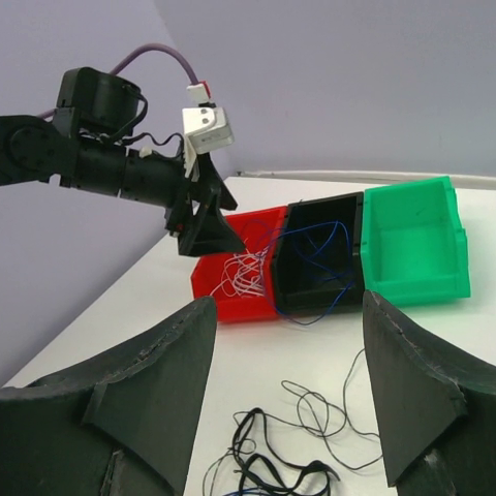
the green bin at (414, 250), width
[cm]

11.7

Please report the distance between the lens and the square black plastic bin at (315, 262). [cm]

61.8

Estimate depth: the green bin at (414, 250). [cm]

58.0

